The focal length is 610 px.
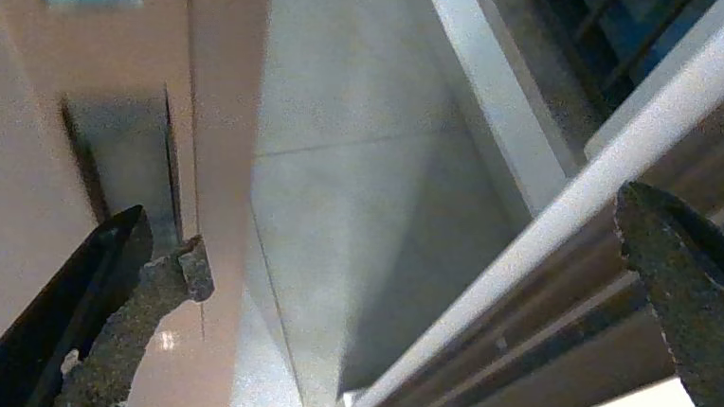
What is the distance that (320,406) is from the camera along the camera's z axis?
45.78 inches

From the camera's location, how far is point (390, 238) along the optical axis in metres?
1.35

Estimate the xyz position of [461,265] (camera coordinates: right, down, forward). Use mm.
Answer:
(222, 139, 1364)

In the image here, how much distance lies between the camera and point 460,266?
1.36 meters

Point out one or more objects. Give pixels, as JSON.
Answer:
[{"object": "stile", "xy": [112, 52]}, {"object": "grey recessed handle", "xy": [128, 152]}]

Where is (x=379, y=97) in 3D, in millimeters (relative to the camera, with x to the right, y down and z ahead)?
(41, -260, 1500)

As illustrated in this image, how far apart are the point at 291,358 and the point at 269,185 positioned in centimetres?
38.0

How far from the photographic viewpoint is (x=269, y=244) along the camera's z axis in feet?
4.18

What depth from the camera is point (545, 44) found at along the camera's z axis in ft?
4.44

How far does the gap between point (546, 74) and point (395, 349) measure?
2.189 feet

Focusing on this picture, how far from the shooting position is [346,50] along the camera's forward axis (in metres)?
1.54

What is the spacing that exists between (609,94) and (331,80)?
0.63 meters

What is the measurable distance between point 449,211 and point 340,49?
492 millimetres

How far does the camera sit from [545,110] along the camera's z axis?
1302 millimetres

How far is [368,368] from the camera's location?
1.21 meters
